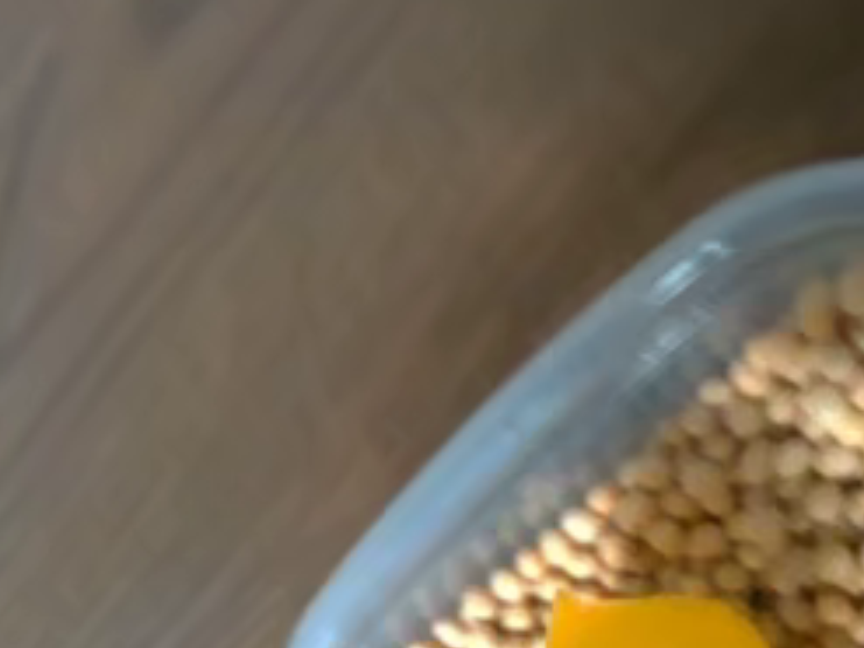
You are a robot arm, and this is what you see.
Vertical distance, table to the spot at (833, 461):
4.4 centimetres
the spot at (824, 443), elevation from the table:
4.4 centimetres
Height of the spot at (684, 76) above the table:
0.0 centimetres
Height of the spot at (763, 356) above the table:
5.1 centimetres
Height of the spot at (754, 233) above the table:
7.3 centimetres
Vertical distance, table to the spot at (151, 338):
0.0 centimetres
